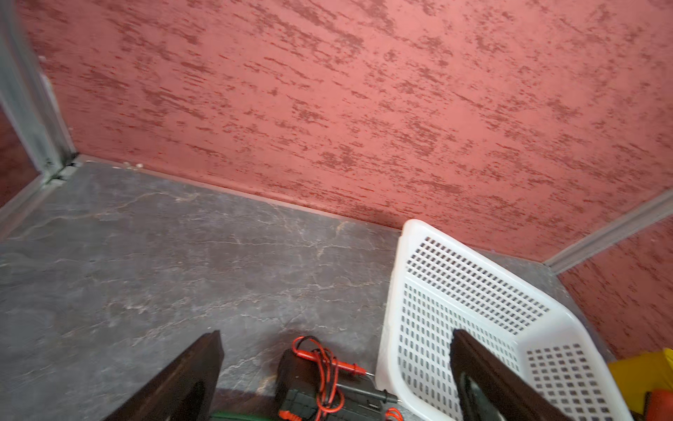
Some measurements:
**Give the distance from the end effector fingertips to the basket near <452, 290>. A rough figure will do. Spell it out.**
Four hundred eighteen millimetres

